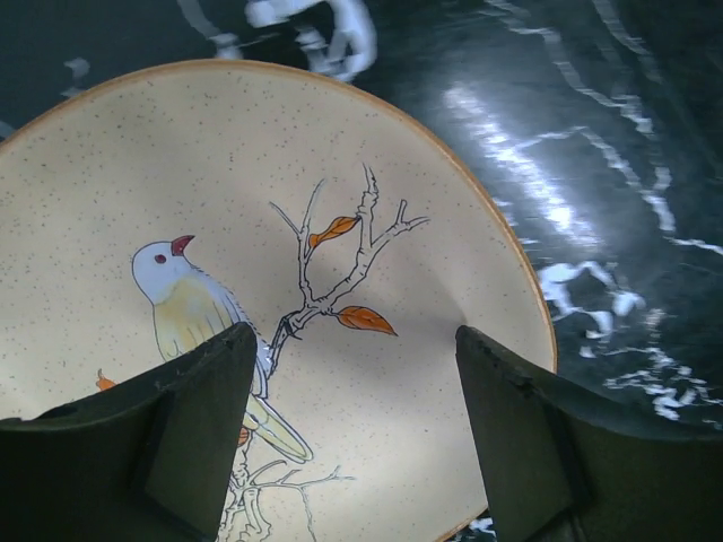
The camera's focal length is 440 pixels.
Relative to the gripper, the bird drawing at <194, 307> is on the left.
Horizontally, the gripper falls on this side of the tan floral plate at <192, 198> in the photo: right
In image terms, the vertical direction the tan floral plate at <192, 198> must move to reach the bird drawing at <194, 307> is down.
